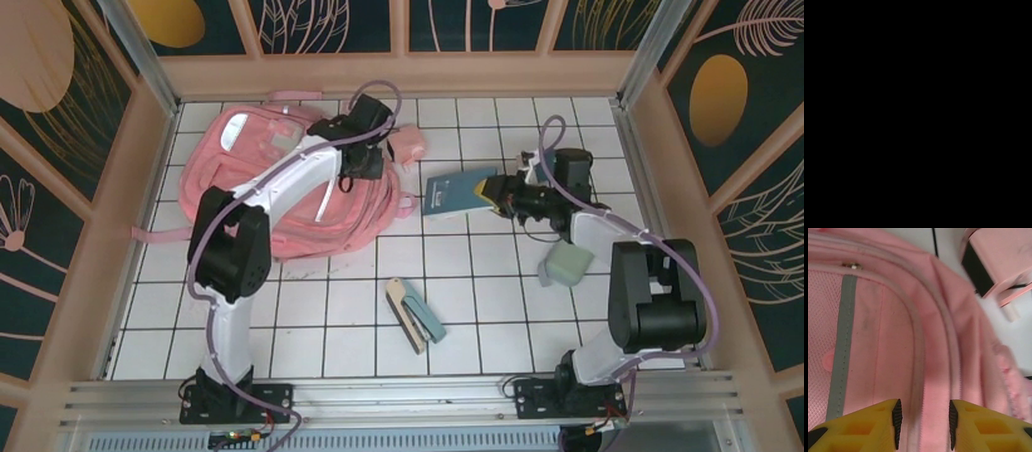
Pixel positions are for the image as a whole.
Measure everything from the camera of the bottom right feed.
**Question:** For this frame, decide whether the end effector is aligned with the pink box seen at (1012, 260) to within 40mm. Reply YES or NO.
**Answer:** NO.

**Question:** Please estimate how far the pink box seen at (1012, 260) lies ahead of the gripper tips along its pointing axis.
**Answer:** 10cm.

